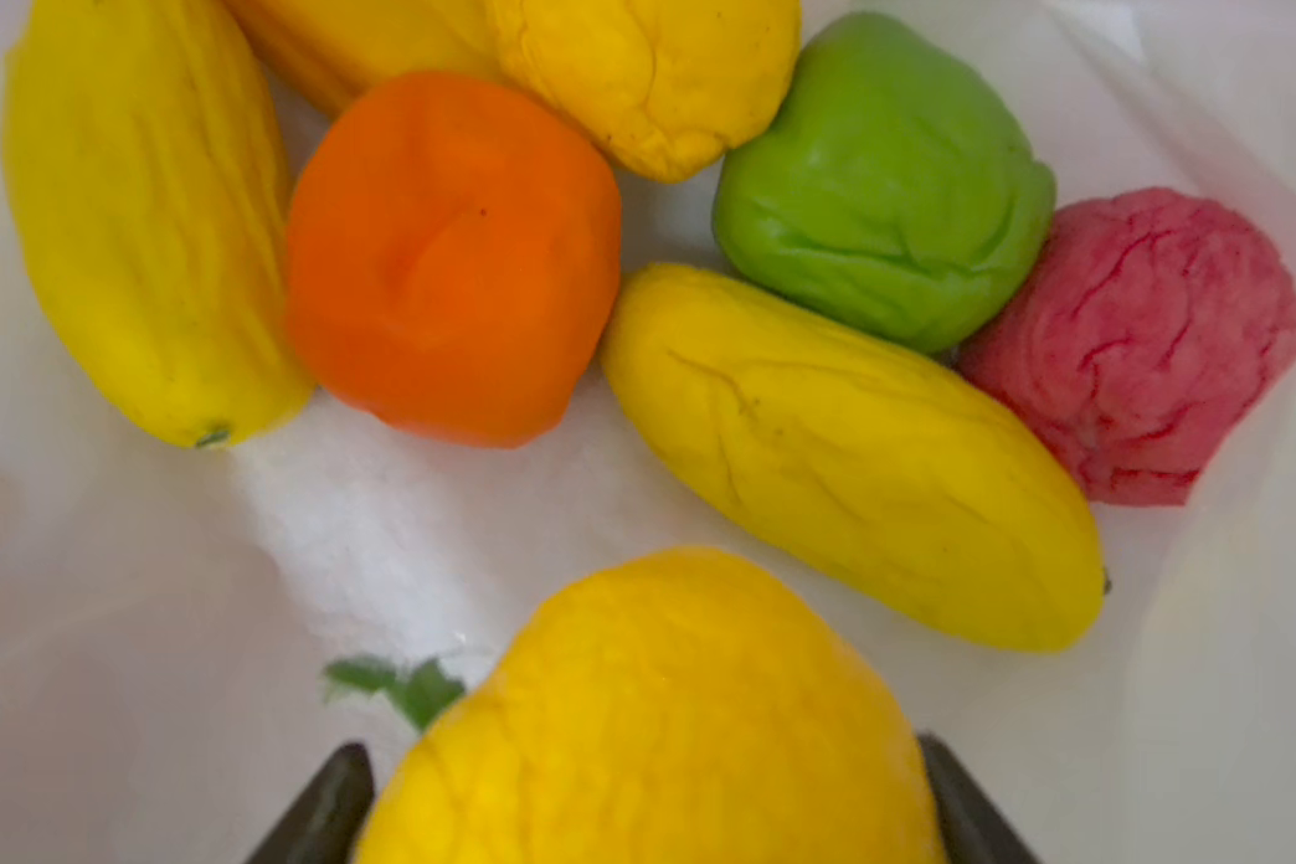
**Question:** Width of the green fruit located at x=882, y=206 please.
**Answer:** 0.064 metres

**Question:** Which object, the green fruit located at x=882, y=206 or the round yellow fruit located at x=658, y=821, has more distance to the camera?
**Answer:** The green fruit

